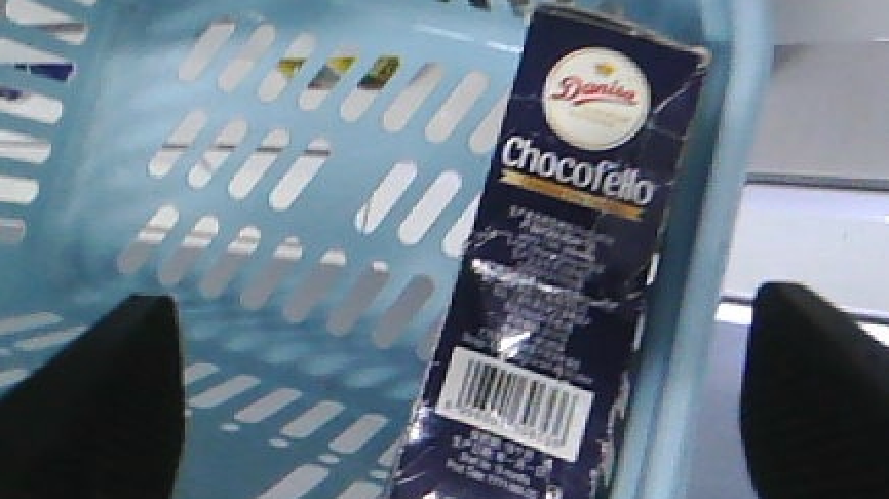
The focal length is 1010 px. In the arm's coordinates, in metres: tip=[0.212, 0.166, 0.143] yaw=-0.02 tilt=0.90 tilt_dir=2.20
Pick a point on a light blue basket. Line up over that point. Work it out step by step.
Light blue basket: pixel (226, 103)
Going straight down, the gripper lands at: (879, 404)
Gap right in the picture ≈ -0.240 m
Gap up in the picture ≈ 0.120 m
Picture right, in the arm's axes = (cos(yaw), sin(yaw)) = (cos(-0.02), sin(-0.02)) = (1.000, -0.020)
Picture up, in the arm's axes = (-sin(yaw), cos(yaw)) = (0.020, 1.000)
Move = gap right × picture right + gap up × picture up = -0.240 × (1.000, -0.020) + 0.120 × (0.020, 1.000) = (-0.238, 0.125) m
Goal = tip + move = (0.212, 0.166) + (-0.238, 0.125) = (-0.026, 0.291) m
Distance to move = √((-0.238)² + 0.125²) = 0.269 m
Lined up before the move (within 0.02 m)? 0.269 ≥ 0.02, so no
